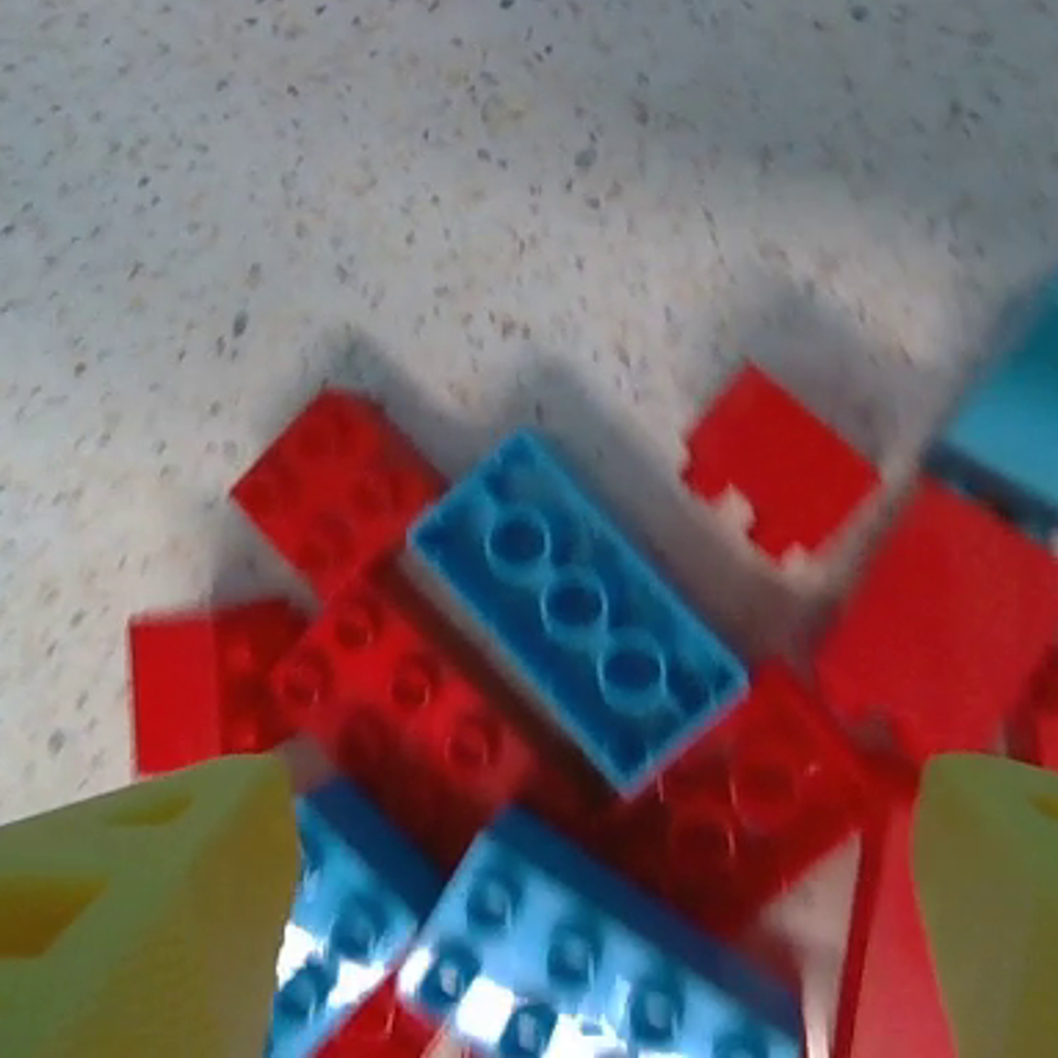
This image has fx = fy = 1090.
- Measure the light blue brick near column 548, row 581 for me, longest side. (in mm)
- ~64 millimetres
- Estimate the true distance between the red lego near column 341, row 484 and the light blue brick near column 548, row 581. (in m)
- ~0.046 metres
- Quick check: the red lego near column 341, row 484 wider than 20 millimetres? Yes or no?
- yes
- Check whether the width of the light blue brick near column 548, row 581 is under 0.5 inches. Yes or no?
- no
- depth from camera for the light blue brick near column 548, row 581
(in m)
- ~0.207 metres
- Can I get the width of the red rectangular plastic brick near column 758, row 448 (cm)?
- ~1.9 centimetres
